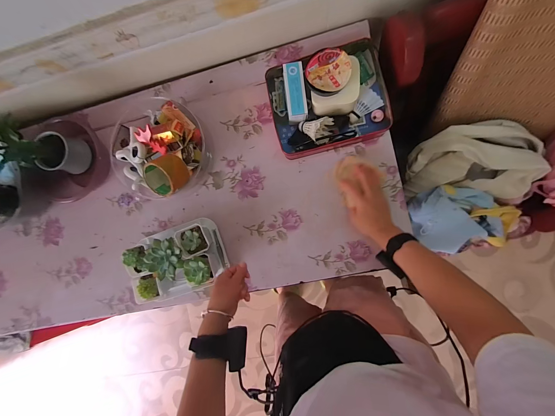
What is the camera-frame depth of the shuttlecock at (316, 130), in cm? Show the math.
Edges: (298, 128), (333, 129)
Real span across the line of sight ≈ 8.2 cm
Span in pixels = √((333 − 298)² + (129 − 128)²) = 35 px
Focal length ≈ 250 px
Depth = focal length × real span / span in pixels = 250 × 8.2 / 35 = 58.6 cm
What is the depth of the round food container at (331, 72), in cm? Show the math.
Edges: (304, 70), (351, 70)
Real span across the line of sight ≈ 9.9 cm
Span in pixels = 351 − 304 = 47 px
Depth = focal length × real span / span in pixels = 250 × 9.9 / 47 = 52.7 cm
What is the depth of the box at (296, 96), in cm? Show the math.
Edges: (291, 62), (298, 123)
Real span across the line of sight ≈ 14.6 cm
Span in pixels = √((298 − 291)² + (123 − 62)²) = 61 px
Depth = focal length × real span / span in pixels = 250 × 14.6 / 61 = 59.8 cm
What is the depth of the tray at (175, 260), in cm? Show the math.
Edges: (128, 274), (223, 243)
Real span across the line of sight ≈ 25.4 cm
Span in pixels = √((223 − 128)² + (274 − 243)²) = 100 px
Depth = focal length × real span / span in pixels = 250 × 25.4 / 100 = 63.5 cm
